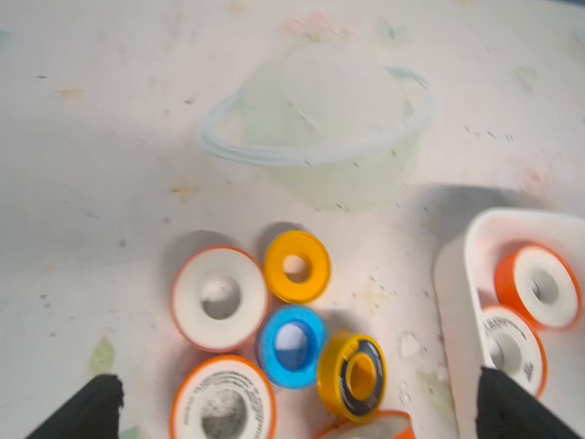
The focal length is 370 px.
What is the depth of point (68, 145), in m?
0.316
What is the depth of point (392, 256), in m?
0.344
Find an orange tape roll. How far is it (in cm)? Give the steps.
Location: (536, 283)
Opposite edges: (521, 315), (562, 258)
Apparent size = √((562 − 521)² + (315 − 258)²) = 70 px
Real size ≈ 6.7 cm
Depth = focal length × real size / apparent size = 370 × 6.7 / 70 = 35.4 cm
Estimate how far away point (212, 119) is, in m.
0.356
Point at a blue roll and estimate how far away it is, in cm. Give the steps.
Location: (295, 335)
Opposite edges: (258, 337), (319, 354)
Apparent size = √((319 − 258)² + (354 − 337)²) = 63 px
Real size ≈ 4.9 cm
Depth = focal length × real size / apparent size = 370 × 4.9 / 63 = 28.8 cm
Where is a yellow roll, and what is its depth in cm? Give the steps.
Location: (353, 358)
Opposite edges: (318, 370), (385, 383)
Apparent size = √((385 − 318)² + (383 − 370)²) = 68 px
Real size ≈ 5.3 cm
Depth = focal length × real size / apparent size = 370 × 5.3 / 68 = 28.8 cm
